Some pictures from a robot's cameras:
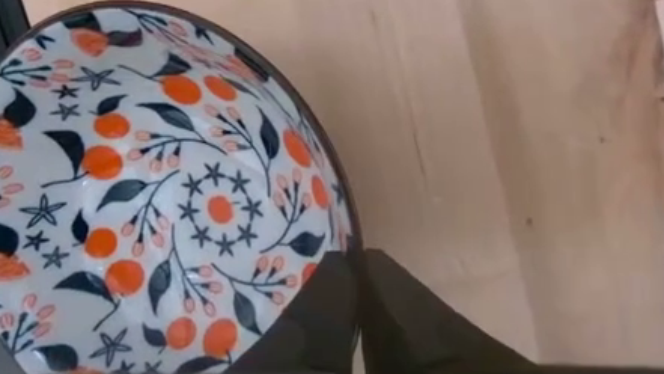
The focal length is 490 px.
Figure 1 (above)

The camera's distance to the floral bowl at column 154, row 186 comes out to 16.3 cm.
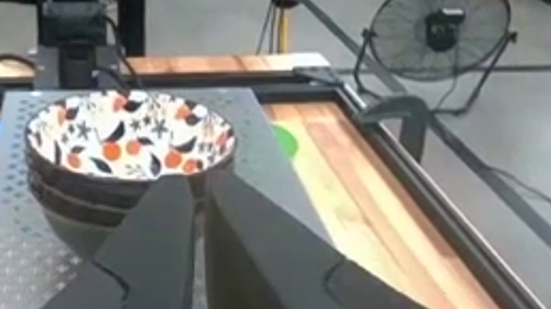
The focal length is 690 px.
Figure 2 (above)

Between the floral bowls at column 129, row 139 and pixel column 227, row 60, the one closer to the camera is the floral bowls at column 129, row 139.
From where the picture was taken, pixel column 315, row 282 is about 7.3 cm away.
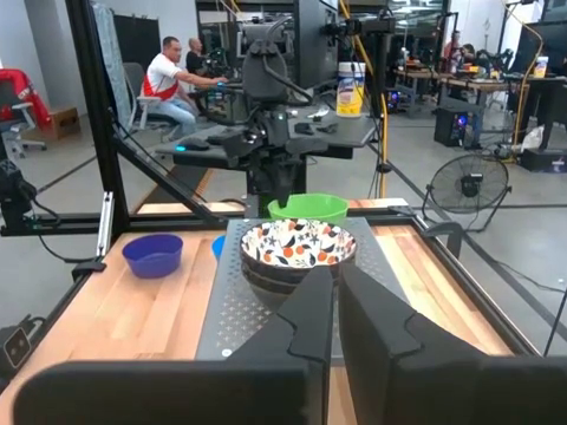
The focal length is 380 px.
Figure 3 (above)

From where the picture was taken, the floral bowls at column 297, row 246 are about 42.7 cm away.
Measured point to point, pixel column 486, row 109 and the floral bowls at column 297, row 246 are 534.5 cm apart.
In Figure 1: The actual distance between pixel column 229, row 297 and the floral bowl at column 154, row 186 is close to 4.6 cm.
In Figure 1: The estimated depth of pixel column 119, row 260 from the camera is 16.3 cm.
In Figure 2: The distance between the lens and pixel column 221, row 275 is 9.0 cm.
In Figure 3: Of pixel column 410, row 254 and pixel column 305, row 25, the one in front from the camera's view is pixel column 410, row 254.
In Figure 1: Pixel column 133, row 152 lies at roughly 15.9 cm from the camera.
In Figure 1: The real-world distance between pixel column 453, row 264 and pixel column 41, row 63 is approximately 13.5 cm.
